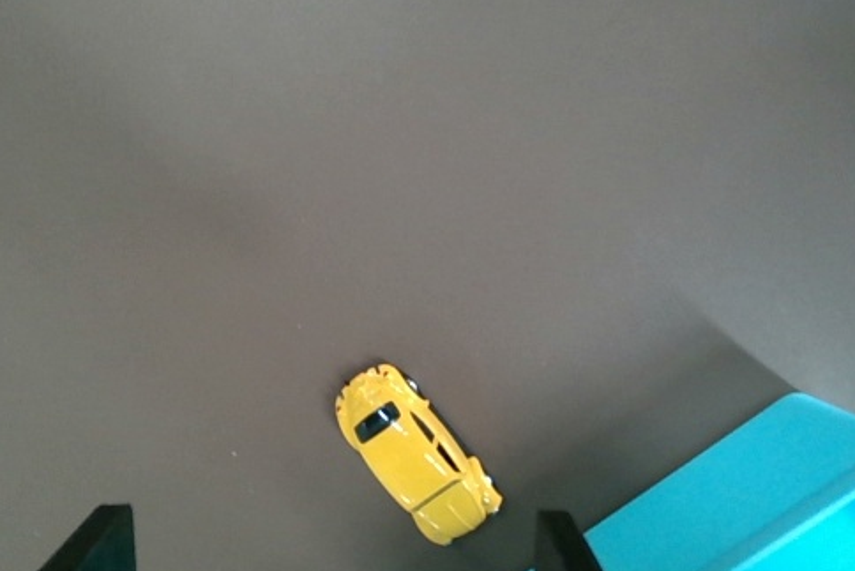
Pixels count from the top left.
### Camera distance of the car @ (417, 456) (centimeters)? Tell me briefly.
The car @ (417, 456) is at a depth of 35.2 cm.

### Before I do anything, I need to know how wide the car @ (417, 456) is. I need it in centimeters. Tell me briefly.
The car @ (417, 456) measures 4.6 cm across.

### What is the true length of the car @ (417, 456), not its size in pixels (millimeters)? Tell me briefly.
Judging from the image, the car @ (417, 456) is about 105 mm long.

